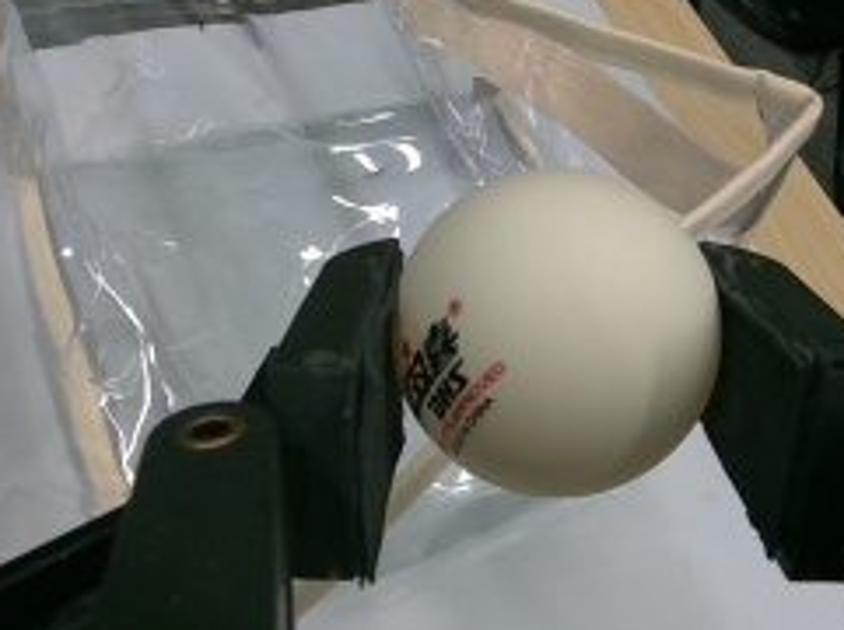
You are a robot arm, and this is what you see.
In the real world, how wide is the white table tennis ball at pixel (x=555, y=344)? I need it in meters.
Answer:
0.037 meters
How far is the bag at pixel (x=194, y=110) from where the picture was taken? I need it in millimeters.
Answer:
376 millimeters
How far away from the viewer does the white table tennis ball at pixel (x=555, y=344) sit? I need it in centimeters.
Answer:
8.0 centimeters
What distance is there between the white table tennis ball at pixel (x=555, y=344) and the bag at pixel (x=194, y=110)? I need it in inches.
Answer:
13.5 inches
